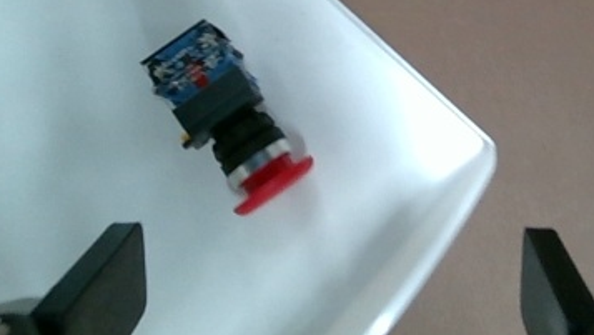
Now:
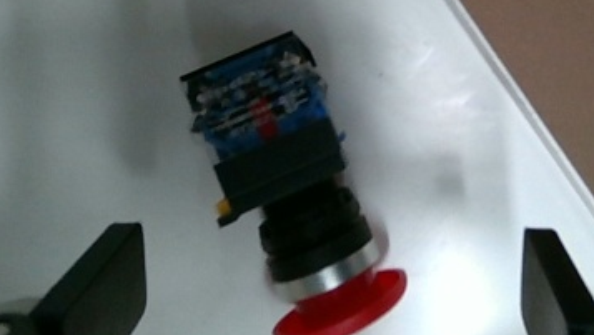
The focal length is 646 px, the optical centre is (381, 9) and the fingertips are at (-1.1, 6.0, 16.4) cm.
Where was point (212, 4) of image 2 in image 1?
[156, 17]
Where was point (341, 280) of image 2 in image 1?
[266, 162]
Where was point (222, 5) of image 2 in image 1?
[163, 16]
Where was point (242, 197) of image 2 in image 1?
[194, 126]
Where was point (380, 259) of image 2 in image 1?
[296, 150]
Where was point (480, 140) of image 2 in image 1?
[351, 65]
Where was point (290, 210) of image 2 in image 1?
[226, 127]
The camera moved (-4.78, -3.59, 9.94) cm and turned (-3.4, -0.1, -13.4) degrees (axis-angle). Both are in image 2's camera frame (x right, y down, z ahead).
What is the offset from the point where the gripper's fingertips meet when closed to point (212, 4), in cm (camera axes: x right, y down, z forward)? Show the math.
Same point in image 1: (156, 17)
Lens distortion: small
Without the rotation = (156, 17) rotated by (3.4, 0.1, 13.4) degrees = (165, -73)
Parallax in y = -73 - 4 = -77 px
Pixels from centre = -73 - 9 = -82 px
Depth = (focal length * move down - pixels from centre * move ahead) / parallax = (646 * (-3.59) - (-82) * 9.94) / (-77) = (-2319.14 - (-815.08)) / (-77) = -1504.06 / (-77) = 19.5 cm
Right of the camera = (x - centre x) * depth / focal length = (212 - 381) * 19.5 / 646 = -5.1 cm
Down from the camera = (y - centre y) * depth / focal length = (4 - 9) * 19.5 / 646 = -0.2 cm
From the fingertips = (right, down, depth) - fingertips = (-5.1, -0.2, 19.5) - (-1.1, 6.0, 16.4) = (-4.0, -6.2, 3.1) cm
If I closed now, would that point be between the fingertips? no
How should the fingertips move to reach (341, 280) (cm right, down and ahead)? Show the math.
Same point in image 1: (266, 162)
Lens distortion: small
Without the rotation = (266, 162) rotated by (3.4, 0.1, 13.4) degrees = (241, 92)
Parallax in y = 92 - 280 = -188 px
Pixels from centre = 92 - 9 = 83 px
Depth = (focal length * move down - pixels from centre * move ahead) / parallax = (646 * (-3.59) - 83 * 9.94) / (-188) = (-2319.14 - 825.02) / (-188) = -3144.16 / (-188) = 16.7 cm
Right of the camera = (x - centre x) * depth / focal length = (341 - 381) * 16.7 / 646 = -1.0 cm
Down from the camera = (y - centre y) * depth / focal length = (280 - 9) * 16.7 / 646 = 7.0 cm
From the fingertips = (right, down, depth) - fingertips = (-1.0, 7.0, 16.7) - (-1.1, 6.0, 16.4) = (0.1, 1.0, 0.3) cm
If I closed now, would that point be between the fingertips? maybe
